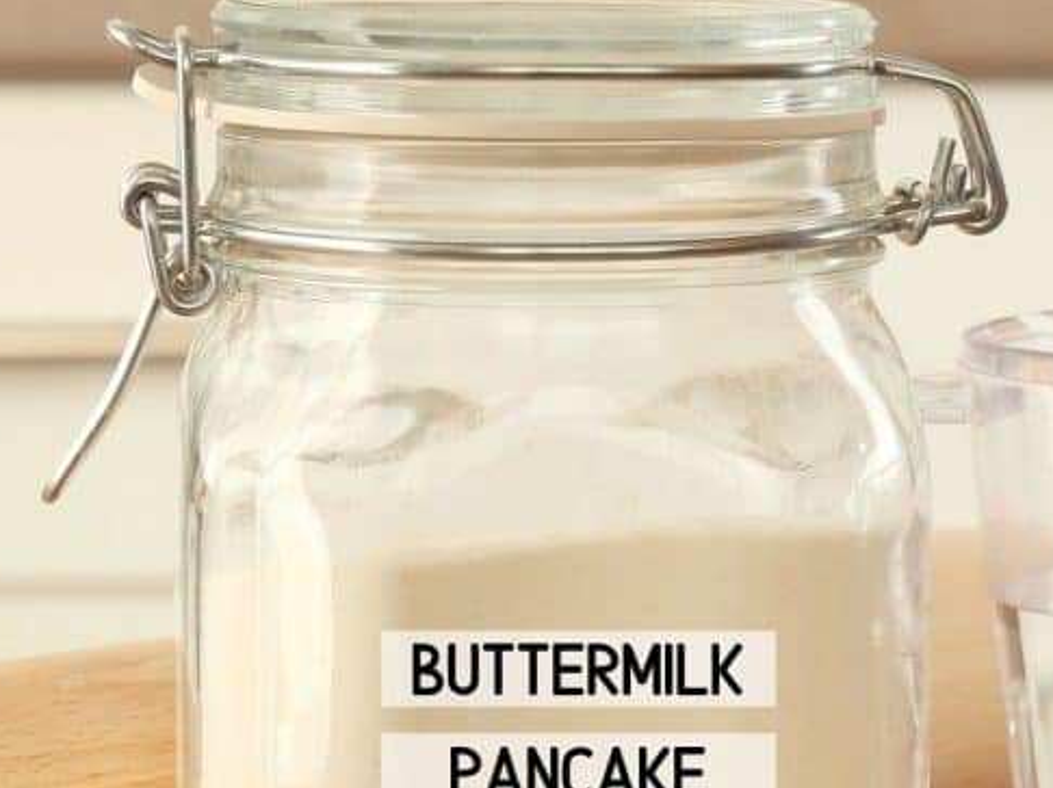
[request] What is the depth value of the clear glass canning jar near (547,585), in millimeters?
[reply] 664
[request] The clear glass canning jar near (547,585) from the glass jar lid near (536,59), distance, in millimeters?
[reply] 75
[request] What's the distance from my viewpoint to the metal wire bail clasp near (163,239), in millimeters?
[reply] 712
